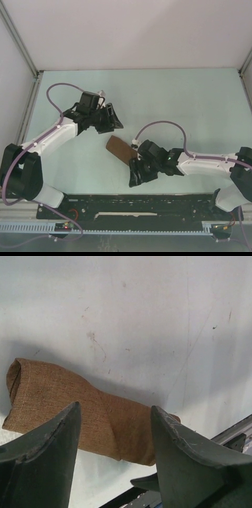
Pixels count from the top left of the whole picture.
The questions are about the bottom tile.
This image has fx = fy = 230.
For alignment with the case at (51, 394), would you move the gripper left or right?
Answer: left
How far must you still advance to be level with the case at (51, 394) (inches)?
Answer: approximately 2.0 inches
